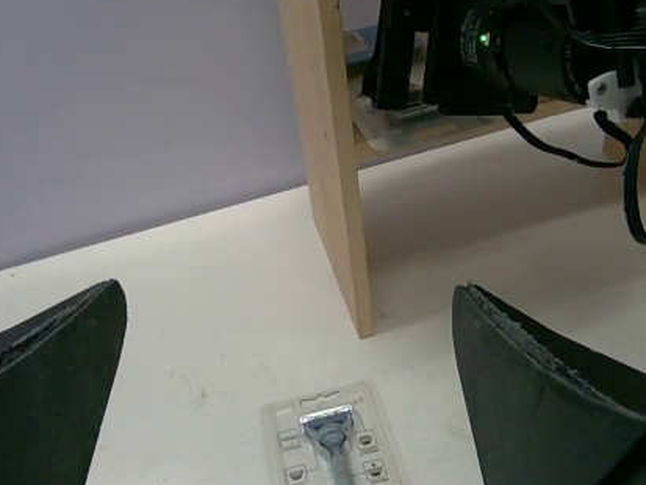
Has the point at x=166, y=323 got more than 2000 mm of space between it and the camera? Return a boolean. Answer: false
Estimate, in the real 3D scene, the distance from the point at x=10, y=380 to the point at x=143, y=291. Answer in millimetres. Answer: 615
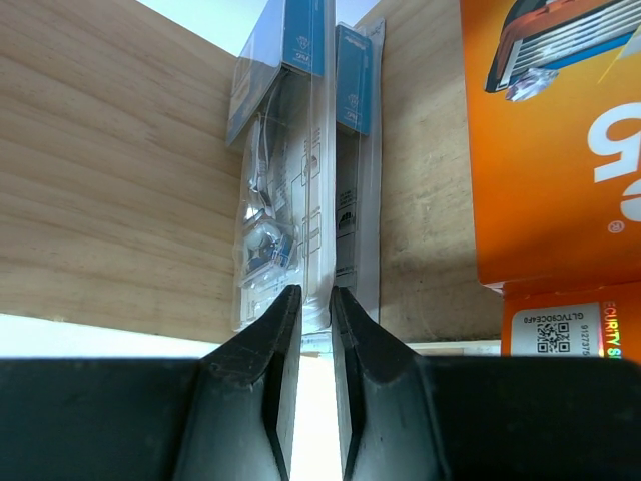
Has the point at x=604, y=257 got more than 40 mm of space between it and the camera? Return a boolean. Answer: true
Estimate, in the real 3D scene, the distance from the point at x=577, y=70 to the point at x=214, y=118. Answer in millimetres. Answer: 215
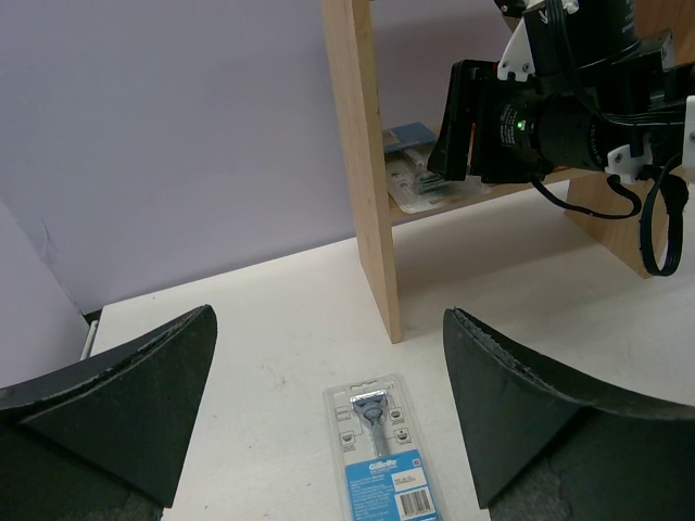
Has the point at x=205, y=37 got more than 300 mm of space between it and the camera? Return a boolean. Answer: true
Estimate, in the real 3D scene, the distance from the point at x=130, y=319 to the point at x=282, y=424. Answer in millimetres. Answer: 360
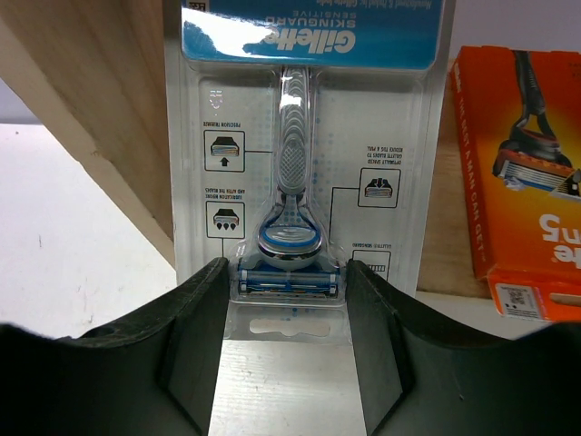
Has the point at x=238, y=176 got more than 77 mm of space between it and the camera? Return a boolean. Answer: true
Estimate, in the real 3D scene, the distance from the point at x=28, y=93 to the point at x=238, y=176. Answer in millimetres. Answer: 68
